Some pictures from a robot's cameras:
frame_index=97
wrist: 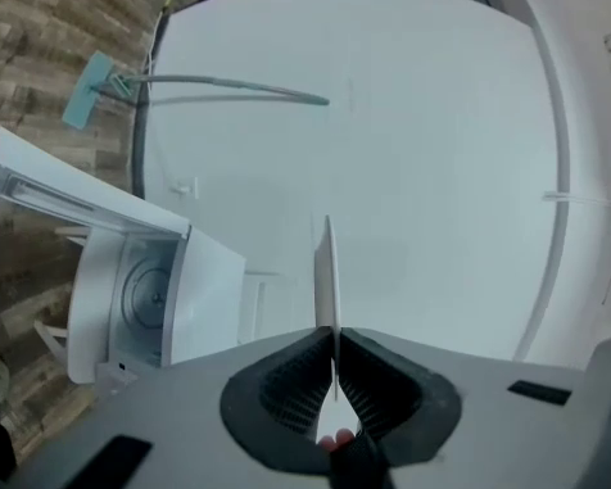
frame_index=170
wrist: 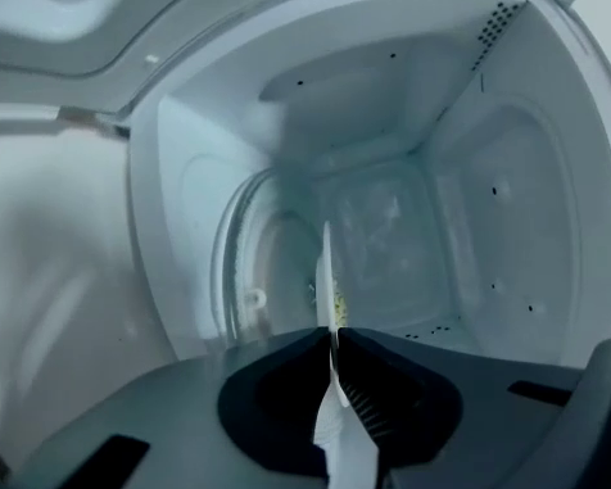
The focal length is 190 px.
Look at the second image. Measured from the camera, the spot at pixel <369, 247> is 28 cm away.
